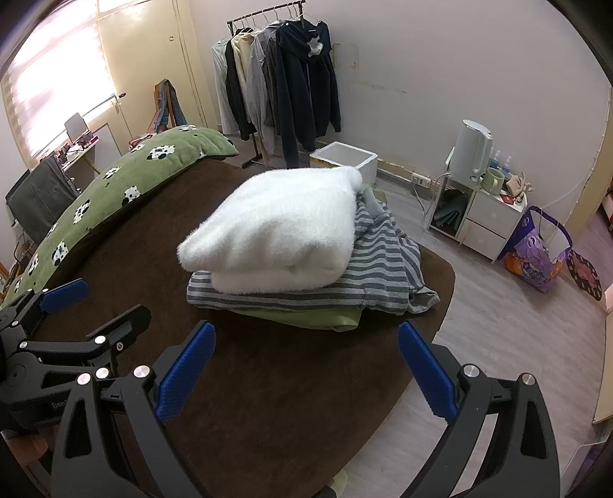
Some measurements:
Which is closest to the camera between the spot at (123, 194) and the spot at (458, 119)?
The spot at (123, 194).
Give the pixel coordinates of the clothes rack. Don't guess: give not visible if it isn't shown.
(279, 77)
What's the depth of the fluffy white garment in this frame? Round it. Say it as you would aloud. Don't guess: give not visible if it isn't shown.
Thirty-eight centimetres.
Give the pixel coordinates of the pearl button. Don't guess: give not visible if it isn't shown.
not visible
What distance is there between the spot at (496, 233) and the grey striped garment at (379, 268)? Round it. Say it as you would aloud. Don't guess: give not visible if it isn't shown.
One hundred fourteen centimetres.
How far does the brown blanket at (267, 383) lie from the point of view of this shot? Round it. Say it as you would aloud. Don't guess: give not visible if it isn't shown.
Forty-six centimetres.
